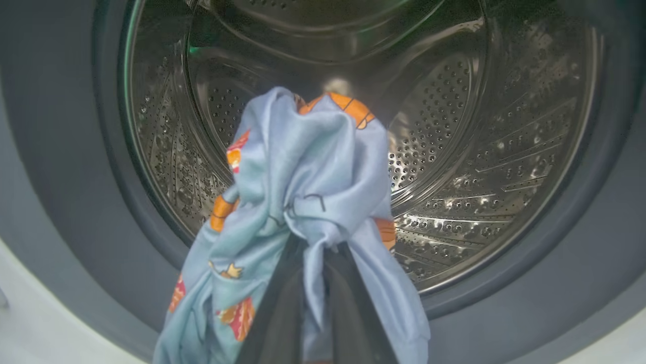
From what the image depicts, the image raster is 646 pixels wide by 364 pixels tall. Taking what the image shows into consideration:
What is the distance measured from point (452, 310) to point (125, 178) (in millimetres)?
260

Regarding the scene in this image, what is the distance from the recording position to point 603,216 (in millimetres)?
135

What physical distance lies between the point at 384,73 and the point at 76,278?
0.430 meters

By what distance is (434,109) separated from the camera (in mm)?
415

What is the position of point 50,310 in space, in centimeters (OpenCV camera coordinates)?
(-14.4, 6.1, 12.2)

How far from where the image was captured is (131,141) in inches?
6.43

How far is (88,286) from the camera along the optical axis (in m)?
0.119

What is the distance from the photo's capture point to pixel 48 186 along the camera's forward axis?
0.327 ft

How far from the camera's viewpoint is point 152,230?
0.176 m

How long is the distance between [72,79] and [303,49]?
329 mm

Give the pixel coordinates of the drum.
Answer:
(479,127)

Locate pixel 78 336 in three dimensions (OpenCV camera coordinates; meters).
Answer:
(-0.140, 0.081, 0.133)

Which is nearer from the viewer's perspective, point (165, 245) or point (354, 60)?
point (165, 245)

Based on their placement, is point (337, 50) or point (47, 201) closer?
point (47, 201)

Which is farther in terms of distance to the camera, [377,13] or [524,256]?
[377,13]

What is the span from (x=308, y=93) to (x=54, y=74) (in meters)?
0.342

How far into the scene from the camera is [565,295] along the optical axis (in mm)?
146

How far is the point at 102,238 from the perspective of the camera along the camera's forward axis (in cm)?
13.1
